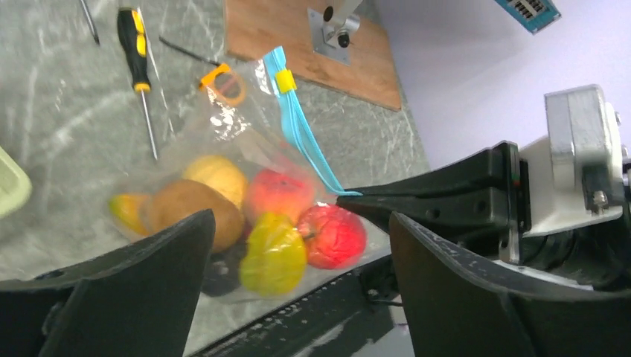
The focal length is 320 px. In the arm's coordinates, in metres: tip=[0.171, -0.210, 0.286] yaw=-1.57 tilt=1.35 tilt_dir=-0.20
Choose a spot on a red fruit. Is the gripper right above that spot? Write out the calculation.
Red fruit: pixel (330, 227)
Going straight down, the gripper lands at: (143, 268)
Offset right in the picture ≈ 0.106 m
Offset up in the picture ≈ 0.031 m
Picture right, in the arm's axes = (cos(yaw), sin(yaw)) = (cos(-1.57), sin(-1.57)) = (0.001, -1.000)
Picture up, in the arm's axes = (-sin(yaw), cos(yaw)) = (1.000, 0.001)
Move = offset right * picture right + offset up * picture up = 0.106 * (0.001, -1.000) + 0.031 * (1.000, 0.001) = (0.031, -0.106) m
New position = tip + move = (0.171, -0.210) + (0.031, -0.106) = (0.202, -0.316) m
Length of the move = sqrt(0.031^2 + (-0.106)^2) = 0.110 m
Lined up (within 0.02 m)? 0.110 >= 0.02, so no
